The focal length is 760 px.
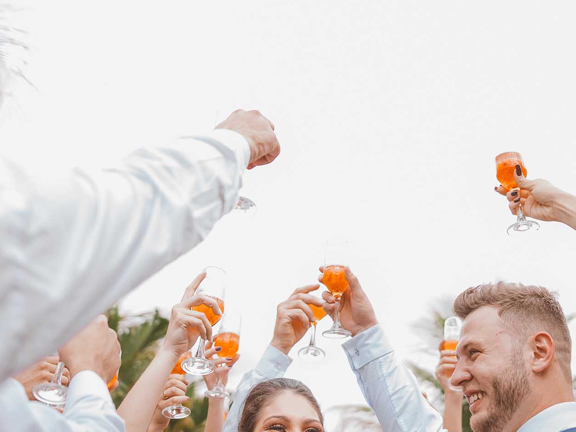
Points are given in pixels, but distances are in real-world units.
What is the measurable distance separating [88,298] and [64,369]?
2767 millimetres

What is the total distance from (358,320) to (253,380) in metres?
0.83

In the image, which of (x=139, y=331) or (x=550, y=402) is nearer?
(x=550, y=402)

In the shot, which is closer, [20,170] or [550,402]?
[20,170]

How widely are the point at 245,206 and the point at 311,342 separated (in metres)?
1.46

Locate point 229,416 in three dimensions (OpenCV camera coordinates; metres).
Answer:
(-0.37, 1.31, 5.17)

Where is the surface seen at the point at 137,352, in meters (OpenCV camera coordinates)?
(-3.61, 3.29, 19.27)

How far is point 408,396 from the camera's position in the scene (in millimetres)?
4704

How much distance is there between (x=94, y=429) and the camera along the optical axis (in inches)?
88.0

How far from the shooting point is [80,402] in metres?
2.41

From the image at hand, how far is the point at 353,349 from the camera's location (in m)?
4.87

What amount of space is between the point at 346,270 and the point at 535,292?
4.02ft

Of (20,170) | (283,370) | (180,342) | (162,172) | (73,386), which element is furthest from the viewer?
(283,370)

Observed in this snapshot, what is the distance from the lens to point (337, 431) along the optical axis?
2290 cm

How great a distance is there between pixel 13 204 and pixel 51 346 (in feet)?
1.03

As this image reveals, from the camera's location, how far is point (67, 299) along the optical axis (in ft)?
5.34

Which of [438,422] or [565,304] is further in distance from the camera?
[565,304]

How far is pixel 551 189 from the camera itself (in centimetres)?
359

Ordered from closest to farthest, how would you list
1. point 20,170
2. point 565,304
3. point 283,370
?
point 20,170
point 283,370
point 565,304

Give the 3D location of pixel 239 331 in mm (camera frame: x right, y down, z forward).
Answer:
(-326, 786, 5363)

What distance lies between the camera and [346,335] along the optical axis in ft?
16.3

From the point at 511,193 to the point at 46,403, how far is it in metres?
2.84

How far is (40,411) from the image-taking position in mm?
2111
